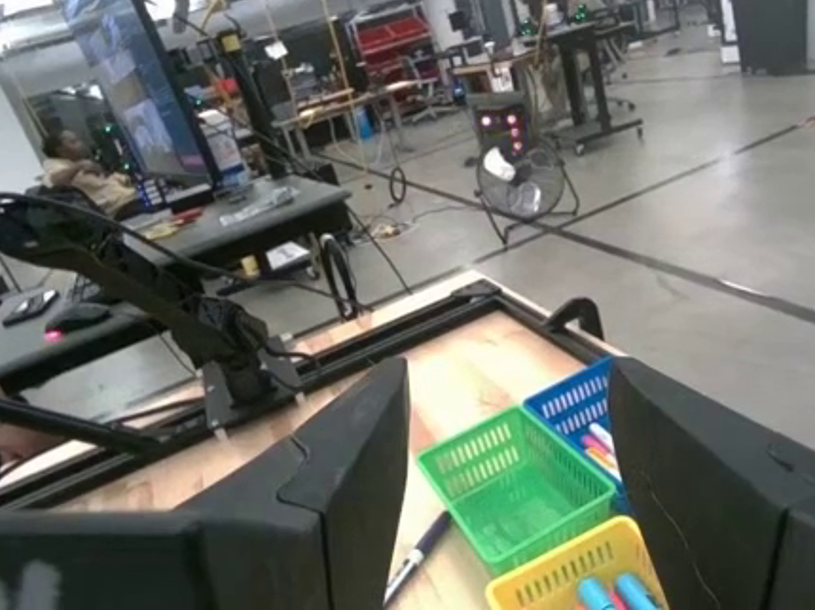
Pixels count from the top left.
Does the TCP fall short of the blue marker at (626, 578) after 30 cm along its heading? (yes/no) No
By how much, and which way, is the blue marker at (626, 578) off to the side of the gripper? Right 10.8 cm
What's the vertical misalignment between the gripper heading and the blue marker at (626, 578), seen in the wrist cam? Down 28.1 cm
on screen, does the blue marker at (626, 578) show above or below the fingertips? Below
